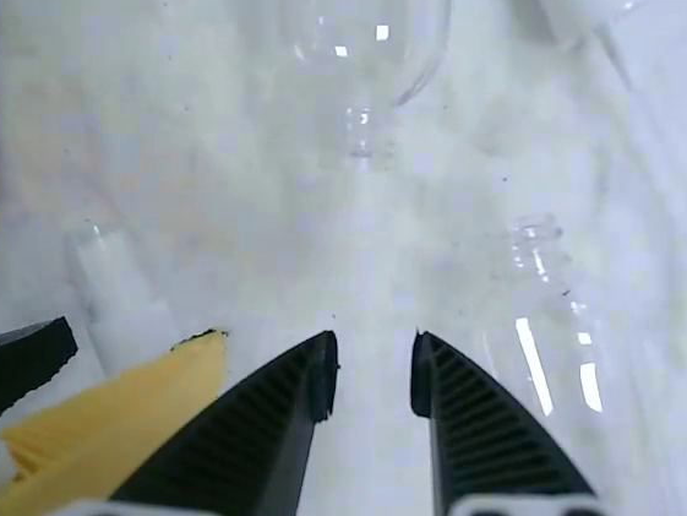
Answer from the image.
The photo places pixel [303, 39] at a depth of 15.2 cm.
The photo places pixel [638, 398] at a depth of 16.5 cm.
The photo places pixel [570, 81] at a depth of 15.0 cm.
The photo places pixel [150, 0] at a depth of 15.3 cm.
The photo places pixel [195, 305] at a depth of 16.9 cm.
